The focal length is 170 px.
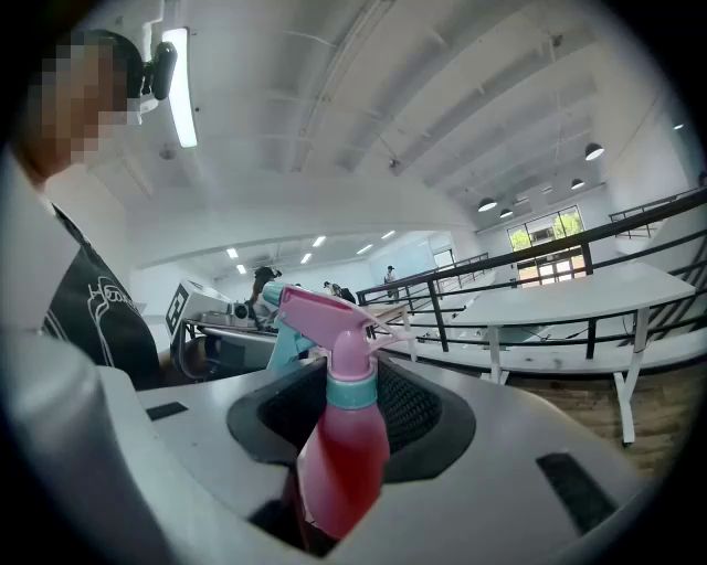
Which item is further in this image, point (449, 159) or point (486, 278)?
point (486, 278)

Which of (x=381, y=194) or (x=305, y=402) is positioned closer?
(x=305, y=402)

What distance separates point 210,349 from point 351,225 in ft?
11.566

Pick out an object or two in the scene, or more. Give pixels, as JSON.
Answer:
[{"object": "pink spray bottle", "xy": [337, 464]}]

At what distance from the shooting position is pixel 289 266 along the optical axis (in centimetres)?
623.6

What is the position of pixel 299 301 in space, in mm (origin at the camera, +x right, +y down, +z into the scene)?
(-35, 13, 106)

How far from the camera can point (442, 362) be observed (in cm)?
164.8

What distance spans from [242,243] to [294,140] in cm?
188.7

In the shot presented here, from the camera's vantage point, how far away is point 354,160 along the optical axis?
310.5 centimetres

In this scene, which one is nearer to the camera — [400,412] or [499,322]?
[400,412]

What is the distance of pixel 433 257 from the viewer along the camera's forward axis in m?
5.809

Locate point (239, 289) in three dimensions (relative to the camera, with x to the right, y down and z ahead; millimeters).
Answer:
(-4454, 331, 5796)

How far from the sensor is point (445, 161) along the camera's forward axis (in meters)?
3.689

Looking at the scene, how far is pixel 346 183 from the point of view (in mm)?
3424

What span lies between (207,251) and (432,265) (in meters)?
6.431

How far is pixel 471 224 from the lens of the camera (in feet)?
19.042

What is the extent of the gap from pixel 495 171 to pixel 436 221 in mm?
2534

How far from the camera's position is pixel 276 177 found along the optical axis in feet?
9.010
